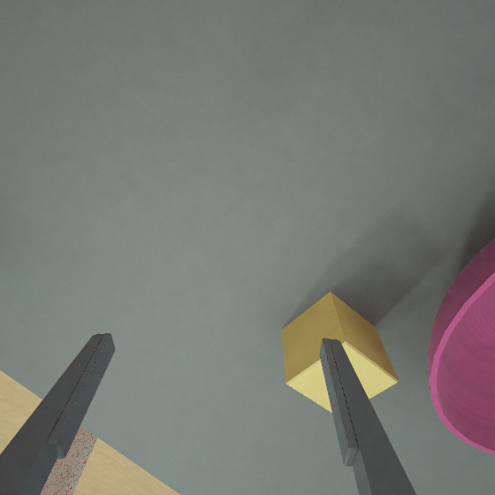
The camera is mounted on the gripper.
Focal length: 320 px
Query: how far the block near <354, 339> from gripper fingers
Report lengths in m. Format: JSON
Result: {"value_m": 0.093}
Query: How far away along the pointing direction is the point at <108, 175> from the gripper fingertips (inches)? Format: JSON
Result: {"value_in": 3.4}
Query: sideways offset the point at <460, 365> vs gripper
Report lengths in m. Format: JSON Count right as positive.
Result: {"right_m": 0.143}
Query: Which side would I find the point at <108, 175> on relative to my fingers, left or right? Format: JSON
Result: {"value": "left"}
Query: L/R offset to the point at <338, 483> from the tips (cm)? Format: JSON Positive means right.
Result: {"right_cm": 9.7}
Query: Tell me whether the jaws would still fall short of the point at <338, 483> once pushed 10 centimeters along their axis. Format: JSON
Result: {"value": false}
